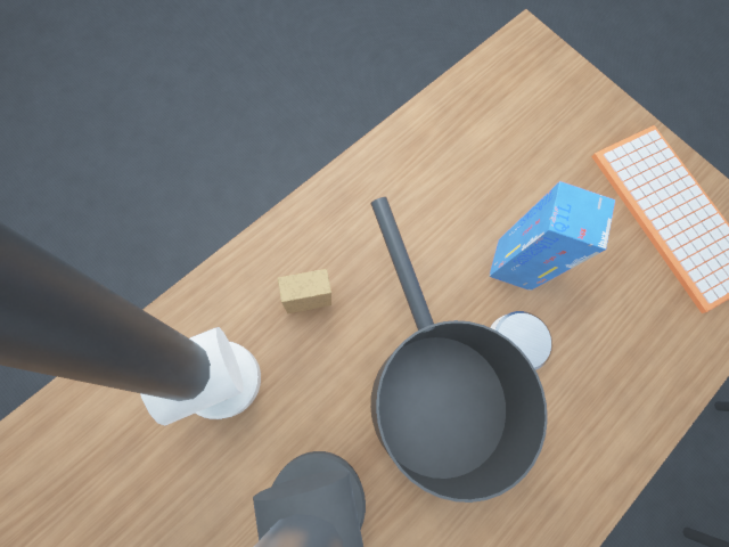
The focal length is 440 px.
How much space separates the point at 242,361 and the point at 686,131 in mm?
1798

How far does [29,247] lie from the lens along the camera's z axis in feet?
0.63

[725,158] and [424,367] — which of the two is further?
[725,158]

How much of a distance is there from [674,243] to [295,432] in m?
0.65

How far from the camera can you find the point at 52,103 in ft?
4.75

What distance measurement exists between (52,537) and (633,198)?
3.115ft

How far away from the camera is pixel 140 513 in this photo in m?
0.55

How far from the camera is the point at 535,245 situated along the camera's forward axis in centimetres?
52.8

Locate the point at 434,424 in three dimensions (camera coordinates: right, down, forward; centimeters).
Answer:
(9.6, 20.8, 60.2)

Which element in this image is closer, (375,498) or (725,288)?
(375,498)

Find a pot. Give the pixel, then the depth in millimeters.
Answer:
(455, 398), 614 millimeters

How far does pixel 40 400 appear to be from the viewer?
1.900 ft

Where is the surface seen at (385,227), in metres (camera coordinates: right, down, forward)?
(0.026, -0.056, 0.533)

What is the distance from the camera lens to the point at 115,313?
0.838 feet

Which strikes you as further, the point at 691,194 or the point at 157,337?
the point at 691,194

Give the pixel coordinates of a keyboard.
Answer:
[672,213]

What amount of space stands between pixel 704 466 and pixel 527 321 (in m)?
1.12

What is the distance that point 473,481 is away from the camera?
0.55 metres

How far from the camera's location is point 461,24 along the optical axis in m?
1.66

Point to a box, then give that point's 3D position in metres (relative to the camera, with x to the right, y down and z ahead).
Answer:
[554, 237], at (0.215, -0.041, 0.496)
